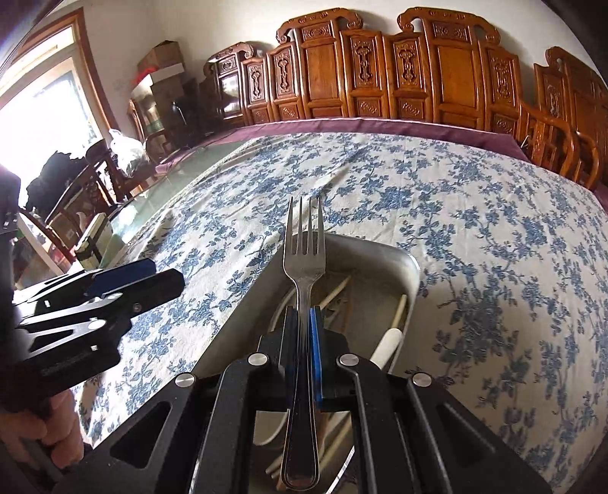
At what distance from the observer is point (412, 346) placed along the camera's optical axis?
0.17 meters

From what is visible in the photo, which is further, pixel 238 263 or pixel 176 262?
pixel 176 262

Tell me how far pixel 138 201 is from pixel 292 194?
0.55 m

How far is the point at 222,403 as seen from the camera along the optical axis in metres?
0.06

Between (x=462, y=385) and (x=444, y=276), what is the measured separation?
0.11 m

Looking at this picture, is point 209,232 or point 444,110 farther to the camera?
point 444,110

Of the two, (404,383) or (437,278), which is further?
(437,278)

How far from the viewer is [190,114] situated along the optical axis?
1.34 metres

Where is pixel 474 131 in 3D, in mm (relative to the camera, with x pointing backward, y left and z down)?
(-711, -754, -549)

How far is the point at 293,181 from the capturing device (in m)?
0.41

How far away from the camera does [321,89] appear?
1.03m

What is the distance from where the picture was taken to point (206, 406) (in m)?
0.06

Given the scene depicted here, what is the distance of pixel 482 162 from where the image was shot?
0.34 meters

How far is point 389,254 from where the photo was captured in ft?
0.60

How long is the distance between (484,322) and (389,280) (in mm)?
107

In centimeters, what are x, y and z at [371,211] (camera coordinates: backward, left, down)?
(-30.2, -9.2, -6.0)

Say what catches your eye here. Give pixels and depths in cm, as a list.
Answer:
- metal tray (380, 258): 19.1 cm
- steel fork (304, 258): 15.0 cm

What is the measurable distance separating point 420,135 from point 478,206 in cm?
65.3
